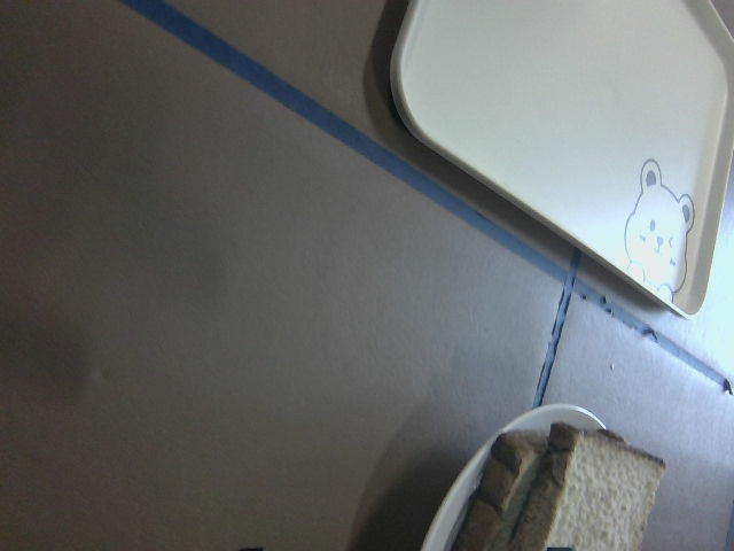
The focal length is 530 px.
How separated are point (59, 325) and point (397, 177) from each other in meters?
0.16

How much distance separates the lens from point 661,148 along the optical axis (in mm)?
429

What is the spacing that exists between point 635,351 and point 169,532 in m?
0.36

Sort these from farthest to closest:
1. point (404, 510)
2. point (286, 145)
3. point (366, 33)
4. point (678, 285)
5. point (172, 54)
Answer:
point (678, 285) > point (404, 510) > point (366, 33) > point (286, 145) > point (172, 54)

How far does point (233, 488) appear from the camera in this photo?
0.23 metres

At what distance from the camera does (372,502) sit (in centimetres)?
26.9

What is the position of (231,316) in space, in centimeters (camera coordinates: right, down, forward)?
(-5.6, 1.6, 22.0)

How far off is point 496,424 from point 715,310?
32.1cm

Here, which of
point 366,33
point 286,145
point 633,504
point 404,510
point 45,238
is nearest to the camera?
point 45,238

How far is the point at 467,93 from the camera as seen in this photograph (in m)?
0.29

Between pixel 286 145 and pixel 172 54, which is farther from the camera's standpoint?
pixel 286 145

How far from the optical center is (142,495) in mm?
203

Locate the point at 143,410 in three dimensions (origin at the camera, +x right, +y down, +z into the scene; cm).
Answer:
(-8.5, 5.0, 20.2)

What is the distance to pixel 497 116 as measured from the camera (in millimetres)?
308

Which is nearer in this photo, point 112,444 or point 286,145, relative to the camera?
point 112,444

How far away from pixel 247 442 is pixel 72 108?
145 mm

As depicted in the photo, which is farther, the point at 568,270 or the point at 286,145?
the point at 568,270

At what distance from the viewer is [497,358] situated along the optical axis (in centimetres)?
32.1

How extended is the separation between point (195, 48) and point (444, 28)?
5.38 inches

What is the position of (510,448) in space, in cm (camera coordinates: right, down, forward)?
(7.1, 8.4, 26.5)

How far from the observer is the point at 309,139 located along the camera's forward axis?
0.781 ft

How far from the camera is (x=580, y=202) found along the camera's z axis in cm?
36.4

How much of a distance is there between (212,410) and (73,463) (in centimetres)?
5.2
